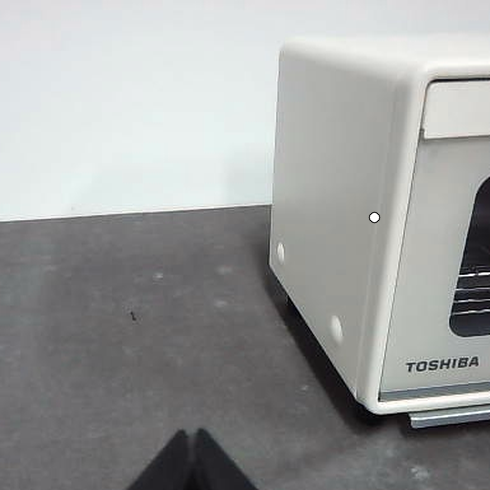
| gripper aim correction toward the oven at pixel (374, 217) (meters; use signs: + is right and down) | (+0.088, -0.013) |
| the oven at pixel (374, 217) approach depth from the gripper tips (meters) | 0.176 |
